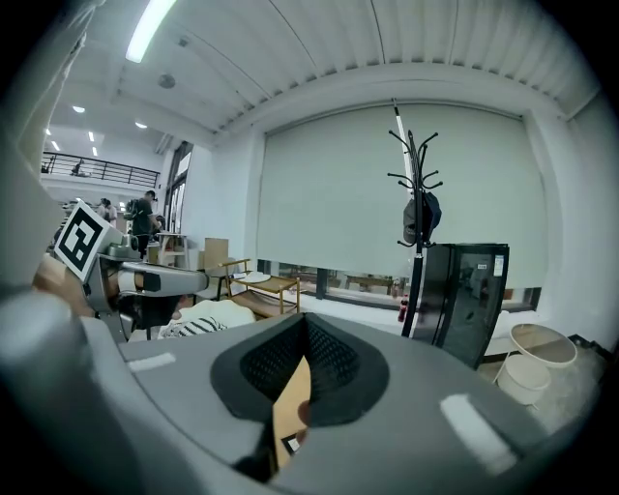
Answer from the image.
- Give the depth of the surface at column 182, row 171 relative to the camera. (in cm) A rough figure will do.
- Looks like 380 centimeters.
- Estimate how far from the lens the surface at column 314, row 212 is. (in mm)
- The surface at column 314, row 212 sits about 1628 millimeters away.
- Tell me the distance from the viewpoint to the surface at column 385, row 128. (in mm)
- It's about 1226 millimeters away.
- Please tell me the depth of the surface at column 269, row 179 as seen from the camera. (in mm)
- Looks like 1943 millimeters.
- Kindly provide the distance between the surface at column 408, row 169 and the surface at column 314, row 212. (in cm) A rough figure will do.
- Approximately 108 centimeters.
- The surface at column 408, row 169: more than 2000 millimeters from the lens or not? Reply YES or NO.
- NO
